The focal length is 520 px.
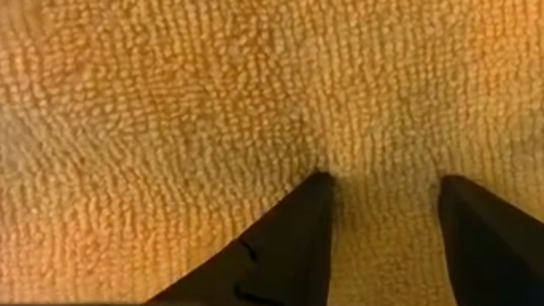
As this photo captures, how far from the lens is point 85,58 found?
9.7 centimetres

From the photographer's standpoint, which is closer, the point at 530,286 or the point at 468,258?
the point at 530,286

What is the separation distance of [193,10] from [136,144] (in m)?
0.028

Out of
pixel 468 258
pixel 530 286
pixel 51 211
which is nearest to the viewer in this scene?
pixel 530 286

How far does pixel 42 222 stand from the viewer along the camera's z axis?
0.356ft

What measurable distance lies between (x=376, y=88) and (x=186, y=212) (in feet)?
0.146

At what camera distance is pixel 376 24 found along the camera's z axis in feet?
0.302

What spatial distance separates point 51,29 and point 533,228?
3.48 inches

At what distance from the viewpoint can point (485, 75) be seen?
0.307ft

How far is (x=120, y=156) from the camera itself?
103 millimetres

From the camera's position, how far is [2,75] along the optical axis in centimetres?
9.8

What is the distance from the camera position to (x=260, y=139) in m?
0.101

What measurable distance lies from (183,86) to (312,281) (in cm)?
4.3

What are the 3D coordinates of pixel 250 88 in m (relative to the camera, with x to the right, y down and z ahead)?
(-0.004, -0.012, 0.098)

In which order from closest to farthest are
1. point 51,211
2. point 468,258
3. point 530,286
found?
point 530,286 → point 468,258 → point 51,211

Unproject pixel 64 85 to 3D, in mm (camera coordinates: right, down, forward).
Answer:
(-37, -12, 98)

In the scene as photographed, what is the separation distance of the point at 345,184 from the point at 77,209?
0.172 feet

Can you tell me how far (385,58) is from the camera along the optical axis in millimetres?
94

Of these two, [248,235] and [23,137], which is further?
[23,137]

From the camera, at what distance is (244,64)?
9.6cm

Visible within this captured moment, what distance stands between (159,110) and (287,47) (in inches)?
1.05

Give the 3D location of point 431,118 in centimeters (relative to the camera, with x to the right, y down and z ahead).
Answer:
(3.1, -0.7, 9.7)

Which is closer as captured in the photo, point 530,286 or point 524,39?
point 530,286
